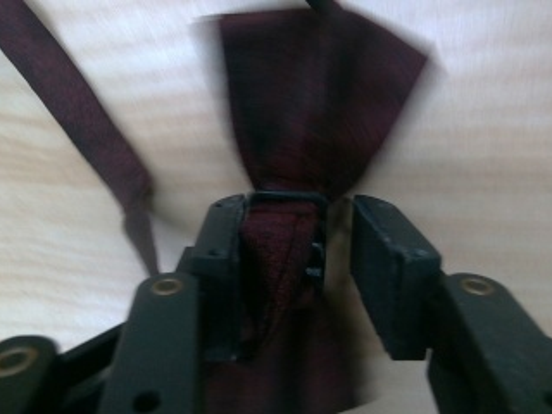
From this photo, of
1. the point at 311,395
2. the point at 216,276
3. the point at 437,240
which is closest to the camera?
the point at 216,276

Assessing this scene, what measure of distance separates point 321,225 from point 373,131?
26 millimetres

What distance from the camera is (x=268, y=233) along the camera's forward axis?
0.280ft

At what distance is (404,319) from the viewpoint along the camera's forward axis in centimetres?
7.4

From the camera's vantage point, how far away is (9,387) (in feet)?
0.164

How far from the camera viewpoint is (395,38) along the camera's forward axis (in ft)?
0.286

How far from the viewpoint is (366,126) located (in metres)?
0.090

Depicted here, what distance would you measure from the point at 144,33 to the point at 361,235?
0.274 feet

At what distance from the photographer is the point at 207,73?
0.319ft

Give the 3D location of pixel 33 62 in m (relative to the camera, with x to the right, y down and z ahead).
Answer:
(-0.073, -0.043, 0.110)

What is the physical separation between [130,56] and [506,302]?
4.40 inches

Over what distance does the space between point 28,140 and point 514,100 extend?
0.145 metres

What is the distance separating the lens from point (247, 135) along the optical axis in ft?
0.301

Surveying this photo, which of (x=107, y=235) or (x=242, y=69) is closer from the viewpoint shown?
(x=242, y=69)

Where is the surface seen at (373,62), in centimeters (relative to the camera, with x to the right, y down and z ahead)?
(2.3, -3.4, 8.8)

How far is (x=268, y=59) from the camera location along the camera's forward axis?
0.089 metres

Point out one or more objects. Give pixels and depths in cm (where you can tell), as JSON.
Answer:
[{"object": "strap", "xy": [68, 111], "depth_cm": 11.2}, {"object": "bow tie", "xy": [311, 104]}]

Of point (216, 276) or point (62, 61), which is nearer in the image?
point (216, 276)
